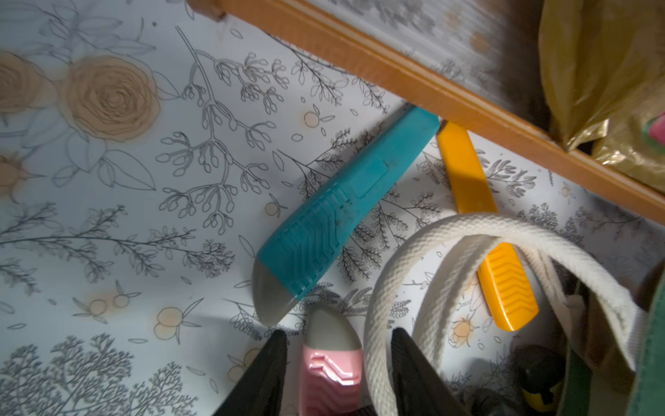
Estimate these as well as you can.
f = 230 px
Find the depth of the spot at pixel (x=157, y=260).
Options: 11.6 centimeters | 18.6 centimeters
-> 11.6 centimeters
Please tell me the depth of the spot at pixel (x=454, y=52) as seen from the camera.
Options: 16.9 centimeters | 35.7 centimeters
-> 16.9 centimeters
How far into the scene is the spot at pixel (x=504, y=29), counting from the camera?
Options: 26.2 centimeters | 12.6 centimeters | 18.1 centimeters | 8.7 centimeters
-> 18.1 centimeters
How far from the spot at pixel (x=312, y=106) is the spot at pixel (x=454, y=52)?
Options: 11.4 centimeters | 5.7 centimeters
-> 11.4 centimeters
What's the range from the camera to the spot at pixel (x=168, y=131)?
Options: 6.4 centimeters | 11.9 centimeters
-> 11.9 centimeters
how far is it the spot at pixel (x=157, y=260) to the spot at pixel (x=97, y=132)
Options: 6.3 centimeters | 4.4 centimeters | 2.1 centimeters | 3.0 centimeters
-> 6.3 centimeters
